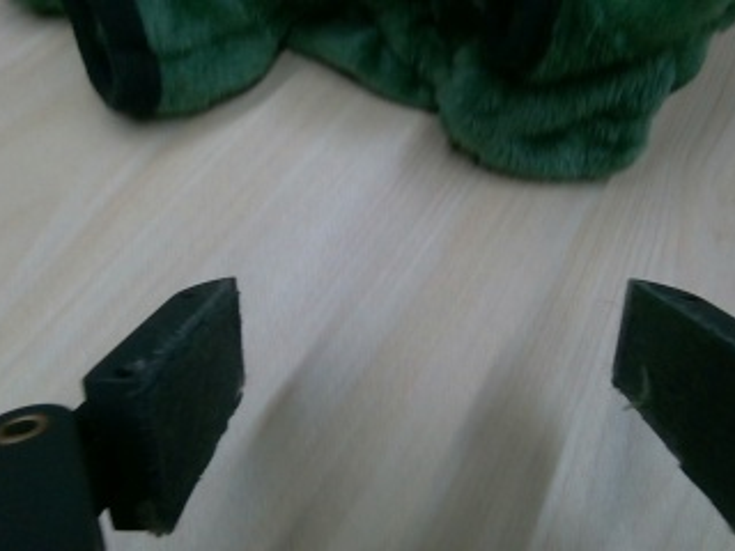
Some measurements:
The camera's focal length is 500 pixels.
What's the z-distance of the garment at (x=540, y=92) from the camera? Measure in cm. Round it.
13 cm from the camera.

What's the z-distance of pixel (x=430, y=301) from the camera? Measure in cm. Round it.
Around 13 cm.

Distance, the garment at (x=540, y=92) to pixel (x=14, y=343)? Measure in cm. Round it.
Straight line: 15 cm.

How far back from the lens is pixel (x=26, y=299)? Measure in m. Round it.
That's 0.13 m.

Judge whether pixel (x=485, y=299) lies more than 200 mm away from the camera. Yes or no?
No

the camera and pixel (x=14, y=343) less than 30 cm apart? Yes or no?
Yes

